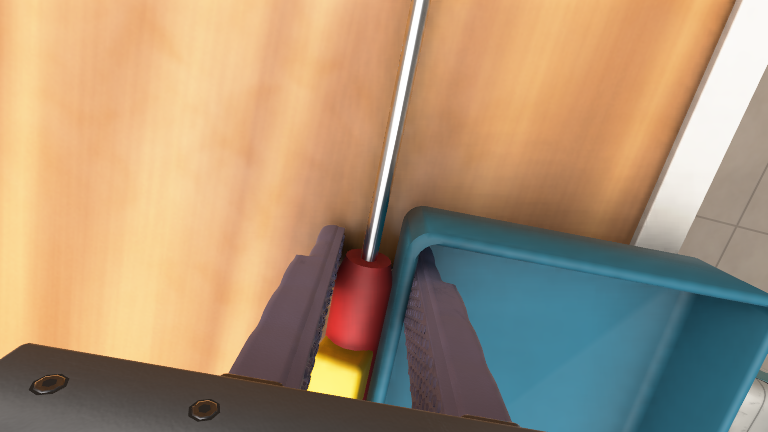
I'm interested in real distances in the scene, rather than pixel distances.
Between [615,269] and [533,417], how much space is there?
118 millimetres

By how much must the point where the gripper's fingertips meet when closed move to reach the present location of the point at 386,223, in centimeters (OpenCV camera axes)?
(0.7, -1.6, 0.2)

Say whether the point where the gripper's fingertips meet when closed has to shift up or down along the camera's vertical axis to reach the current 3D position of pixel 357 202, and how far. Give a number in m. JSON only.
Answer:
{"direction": "up", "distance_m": 0.027}

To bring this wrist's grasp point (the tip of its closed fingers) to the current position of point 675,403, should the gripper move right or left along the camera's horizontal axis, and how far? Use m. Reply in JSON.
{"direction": "right", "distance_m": 0.155}

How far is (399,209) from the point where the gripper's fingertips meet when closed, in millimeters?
27

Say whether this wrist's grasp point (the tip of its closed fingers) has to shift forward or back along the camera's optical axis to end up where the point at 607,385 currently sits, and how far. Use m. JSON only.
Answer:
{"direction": "forward", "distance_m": 0.020}

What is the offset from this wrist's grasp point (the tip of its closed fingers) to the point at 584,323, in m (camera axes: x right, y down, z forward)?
(0.113, 0.037, 0.010)

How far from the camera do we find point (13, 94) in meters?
0.18

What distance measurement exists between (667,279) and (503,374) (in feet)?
0.33

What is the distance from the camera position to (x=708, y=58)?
19.3 cm

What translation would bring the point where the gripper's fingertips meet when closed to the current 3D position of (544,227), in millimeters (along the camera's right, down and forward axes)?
(90, -14, 6)

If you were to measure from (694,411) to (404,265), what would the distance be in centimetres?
16.4

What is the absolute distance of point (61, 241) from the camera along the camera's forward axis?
0.670ft

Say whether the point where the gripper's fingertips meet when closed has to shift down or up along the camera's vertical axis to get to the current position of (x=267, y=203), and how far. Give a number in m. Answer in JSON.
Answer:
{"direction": "up", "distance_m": 0.026}

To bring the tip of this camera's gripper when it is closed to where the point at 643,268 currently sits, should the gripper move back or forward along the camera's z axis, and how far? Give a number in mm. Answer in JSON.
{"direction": "back", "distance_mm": 39}

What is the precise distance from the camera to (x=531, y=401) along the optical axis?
231 mm

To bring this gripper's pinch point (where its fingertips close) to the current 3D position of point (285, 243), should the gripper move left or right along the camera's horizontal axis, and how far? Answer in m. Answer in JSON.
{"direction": "left", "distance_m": 0.045}

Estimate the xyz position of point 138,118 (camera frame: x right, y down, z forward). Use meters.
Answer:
(-0.114, -0.045, 0.190)

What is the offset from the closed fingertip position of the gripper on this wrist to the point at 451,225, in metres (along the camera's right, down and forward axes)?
(0.035, -0.016, -0.032)

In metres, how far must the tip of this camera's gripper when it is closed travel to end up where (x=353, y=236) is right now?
0.01
